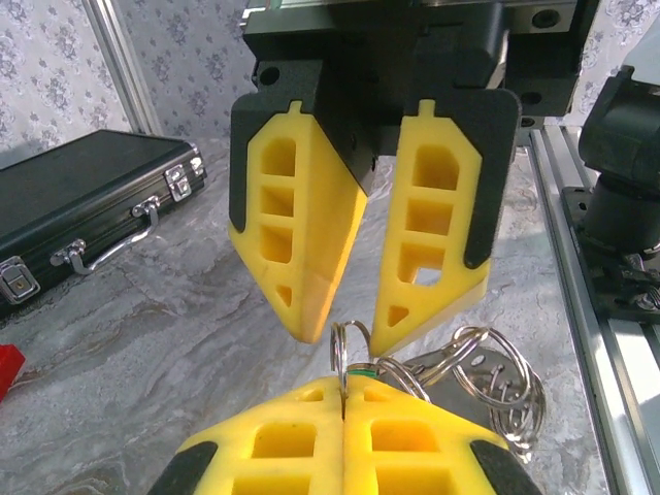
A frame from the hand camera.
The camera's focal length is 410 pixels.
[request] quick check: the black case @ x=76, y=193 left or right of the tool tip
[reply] Left
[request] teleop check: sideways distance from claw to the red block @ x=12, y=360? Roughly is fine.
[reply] 26 centimeters left
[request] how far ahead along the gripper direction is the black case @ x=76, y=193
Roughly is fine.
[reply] 33 centimeters
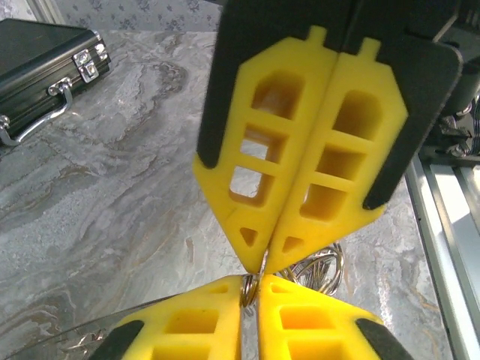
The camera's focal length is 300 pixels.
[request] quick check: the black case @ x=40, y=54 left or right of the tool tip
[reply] Left
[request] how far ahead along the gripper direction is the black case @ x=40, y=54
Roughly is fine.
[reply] 34 centimeters
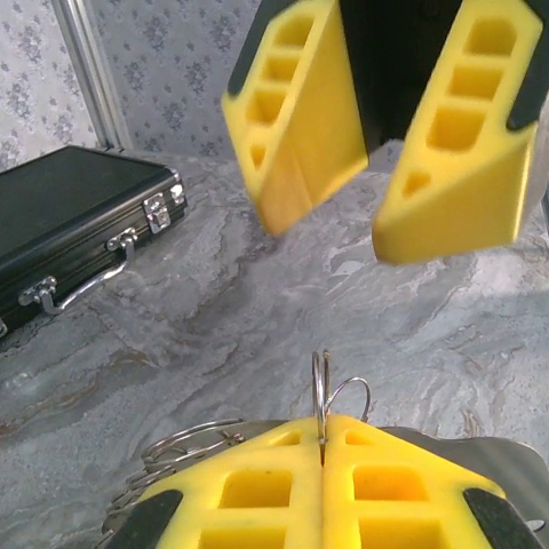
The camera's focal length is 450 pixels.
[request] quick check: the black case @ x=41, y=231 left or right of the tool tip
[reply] Left
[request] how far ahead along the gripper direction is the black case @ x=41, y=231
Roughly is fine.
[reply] 31 centimeters
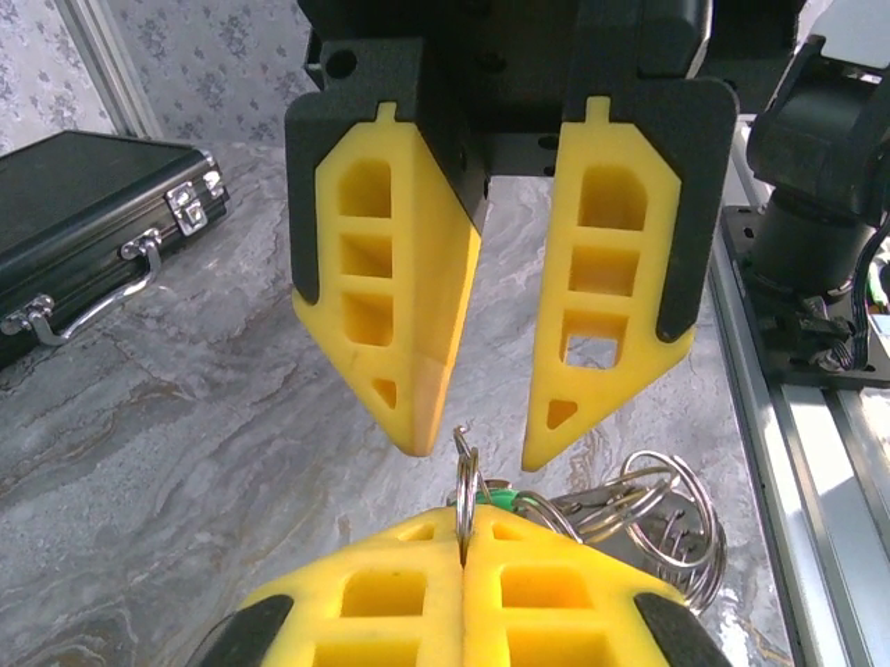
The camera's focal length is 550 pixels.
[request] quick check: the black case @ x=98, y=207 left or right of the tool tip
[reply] Left
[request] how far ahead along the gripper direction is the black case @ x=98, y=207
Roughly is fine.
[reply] 33 centimeters
